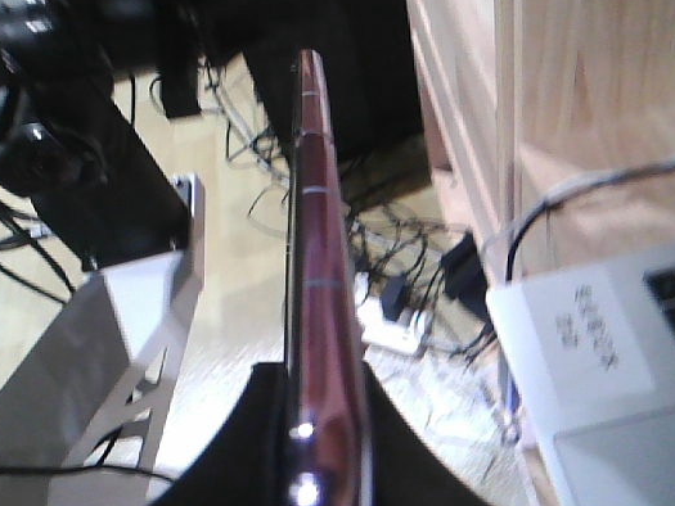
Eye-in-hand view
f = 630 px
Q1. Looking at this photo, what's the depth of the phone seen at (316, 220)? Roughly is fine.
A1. about 12 centimeters

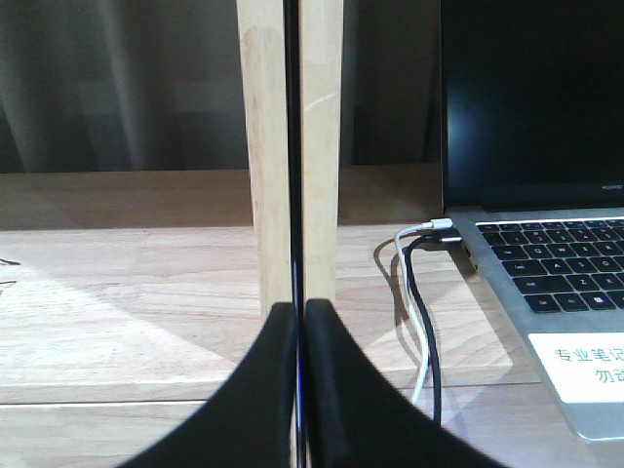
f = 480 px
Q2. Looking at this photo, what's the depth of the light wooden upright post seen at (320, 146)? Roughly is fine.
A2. about 19 centimeters

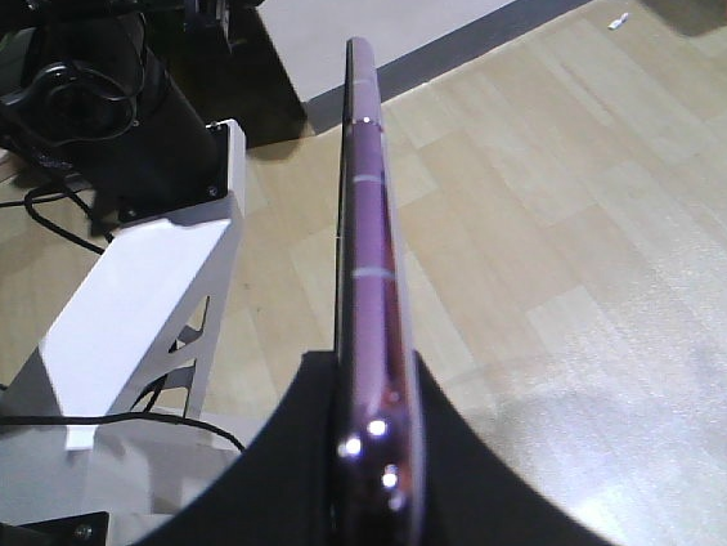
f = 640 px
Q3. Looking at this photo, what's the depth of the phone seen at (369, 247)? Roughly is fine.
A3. about 11 centimeters

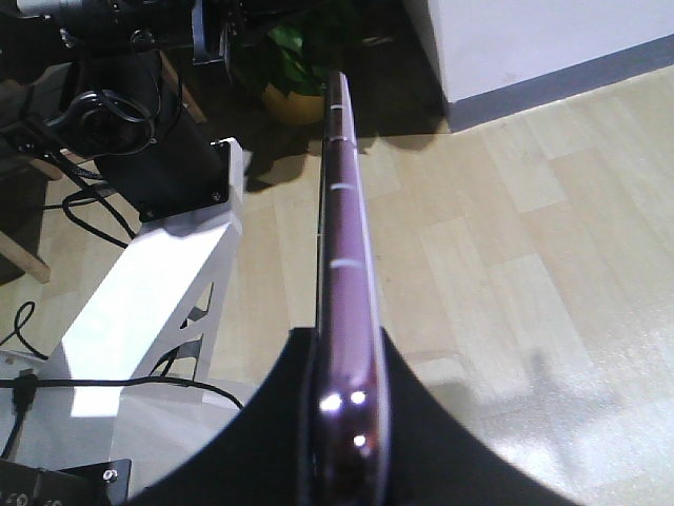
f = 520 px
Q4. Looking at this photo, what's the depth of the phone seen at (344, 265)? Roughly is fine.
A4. about 10 centimeters

